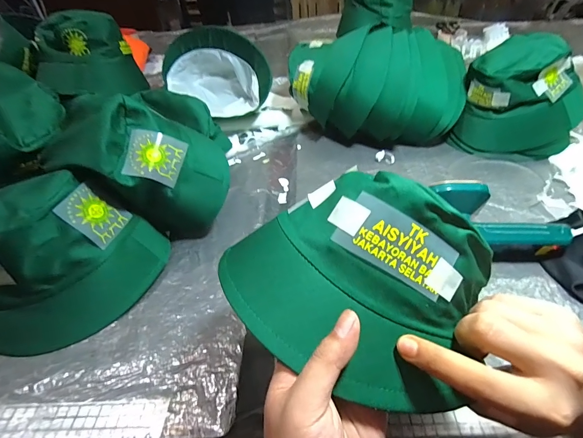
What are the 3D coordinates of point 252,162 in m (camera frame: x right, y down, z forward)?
(-0.068, -0.101, 0.610)

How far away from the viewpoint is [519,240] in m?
0.40

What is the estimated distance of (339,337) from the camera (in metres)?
0.19

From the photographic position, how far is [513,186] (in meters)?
0.52

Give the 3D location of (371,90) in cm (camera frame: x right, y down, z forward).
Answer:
(13.9, -22.1, 56.9)

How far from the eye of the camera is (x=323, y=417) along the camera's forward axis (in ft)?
0.58

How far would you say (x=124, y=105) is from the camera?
38.6cm

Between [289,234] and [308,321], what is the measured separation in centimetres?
6.2

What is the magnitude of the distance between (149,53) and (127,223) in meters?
0.86

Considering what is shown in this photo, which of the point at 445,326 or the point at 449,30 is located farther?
the point at 449,30

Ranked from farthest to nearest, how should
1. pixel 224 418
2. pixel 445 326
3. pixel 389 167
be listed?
1. pixel 389 167
2. pixel 224 418
3. pixel 445 326

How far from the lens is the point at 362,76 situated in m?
0.57

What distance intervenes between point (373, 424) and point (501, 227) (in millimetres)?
309

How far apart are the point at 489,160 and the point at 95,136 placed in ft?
1.94

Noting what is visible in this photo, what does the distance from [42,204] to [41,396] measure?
18.1cm

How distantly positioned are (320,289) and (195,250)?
0.28 m

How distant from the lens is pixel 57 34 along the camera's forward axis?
2.171 feet

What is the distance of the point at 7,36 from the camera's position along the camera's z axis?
66.5cm

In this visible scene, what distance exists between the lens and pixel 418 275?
0.683 feet

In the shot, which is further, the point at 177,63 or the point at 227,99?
the point at 227,99

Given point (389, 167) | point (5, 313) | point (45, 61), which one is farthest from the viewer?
point (45, 61)

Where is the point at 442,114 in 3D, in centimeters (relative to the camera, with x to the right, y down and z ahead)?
(26.6, -18.3, 57.3)

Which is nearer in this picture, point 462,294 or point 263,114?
point 462,294
